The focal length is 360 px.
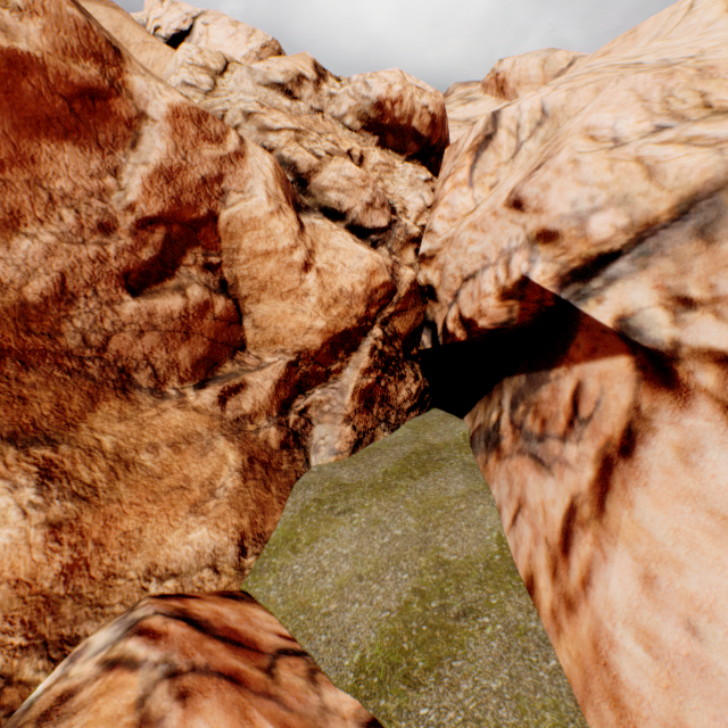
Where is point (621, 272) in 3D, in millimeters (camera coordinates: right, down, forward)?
(3542, -1259, 5004)

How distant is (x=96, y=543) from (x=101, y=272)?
409 centimetres

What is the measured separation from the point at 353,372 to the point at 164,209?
213 inches

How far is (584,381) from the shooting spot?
571 cm

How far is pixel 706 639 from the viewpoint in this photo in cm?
329

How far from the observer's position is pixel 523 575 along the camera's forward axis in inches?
235

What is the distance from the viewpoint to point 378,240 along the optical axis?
9.86 m

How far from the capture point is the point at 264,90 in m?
9.93

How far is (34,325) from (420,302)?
813 centimetres

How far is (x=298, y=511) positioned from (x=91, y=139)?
7634mm

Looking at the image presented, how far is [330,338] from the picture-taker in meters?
8.77

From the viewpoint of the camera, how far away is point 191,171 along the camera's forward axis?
6.46 m

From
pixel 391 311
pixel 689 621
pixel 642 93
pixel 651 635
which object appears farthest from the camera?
pixel 391 311

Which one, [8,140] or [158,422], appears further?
[158,422]

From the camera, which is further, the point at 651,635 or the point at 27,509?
the point at 27,509

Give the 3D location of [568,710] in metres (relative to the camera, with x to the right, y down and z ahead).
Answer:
(2.38, 4.03, 4.23)

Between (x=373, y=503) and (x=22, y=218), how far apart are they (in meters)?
7.71

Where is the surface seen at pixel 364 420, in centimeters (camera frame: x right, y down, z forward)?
(2, 158, 1020)

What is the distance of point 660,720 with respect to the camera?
346cm

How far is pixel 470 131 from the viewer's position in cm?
931

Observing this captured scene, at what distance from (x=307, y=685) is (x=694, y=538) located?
4895mm

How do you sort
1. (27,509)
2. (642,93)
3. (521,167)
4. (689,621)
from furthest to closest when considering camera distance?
(521,167) > (642,93) > (27,509) > (689,621)

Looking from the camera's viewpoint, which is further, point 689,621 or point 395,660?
point 395,660
